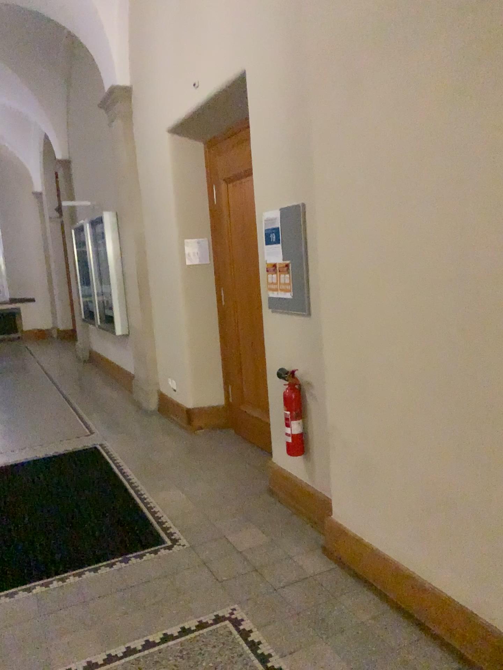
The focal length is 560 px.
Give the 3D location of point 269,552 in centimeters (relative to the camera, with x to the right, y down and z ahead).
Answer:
(10, 117, 288)

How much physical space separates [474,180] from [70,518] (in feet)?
9.64

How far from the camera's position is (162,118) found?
15.5 ft

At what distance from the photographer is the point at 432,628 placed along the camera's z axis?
217cm

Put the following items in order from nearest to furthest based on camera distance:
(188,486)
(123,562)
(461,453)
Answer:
1. (461,453)
2. (123,562)
3. (188,486)

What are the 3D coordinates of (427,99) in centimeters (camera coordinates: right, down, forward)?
(61, -79, 192)

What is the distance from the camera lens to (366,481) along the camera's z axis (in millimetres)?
2529

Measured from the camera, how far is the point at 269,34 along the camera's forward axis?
303 centimetres

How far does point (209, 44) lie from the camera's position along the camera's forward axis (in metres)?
3.73

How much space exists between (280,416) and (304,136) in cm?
154

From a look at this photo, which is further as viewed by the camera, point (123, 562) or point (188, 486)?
point (188, 486)

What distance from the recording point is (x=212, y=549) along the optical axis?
2.94 meters

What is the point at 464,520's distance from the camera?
2016 mm

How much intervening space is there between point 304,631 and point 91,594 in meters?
1.03

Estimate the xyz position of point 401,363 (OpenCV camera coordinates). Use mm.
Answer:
(602, 145, 2225)

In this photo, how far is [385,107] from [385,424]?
1273 millimetres

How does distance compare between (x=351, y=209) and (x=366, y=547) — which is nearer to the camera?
(x=351, y=209)

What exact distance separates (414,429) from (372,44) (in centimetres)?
151

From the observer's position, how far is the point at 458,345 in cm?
194

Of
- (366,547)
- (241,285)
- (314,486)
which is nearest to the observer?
(366,547)

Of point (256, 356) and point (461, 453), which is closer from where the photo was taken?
point (461, 453)

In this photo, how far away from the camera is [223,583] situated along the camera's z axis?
8.64ft

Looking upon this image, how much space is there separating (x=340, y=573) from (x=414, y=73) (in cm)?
219
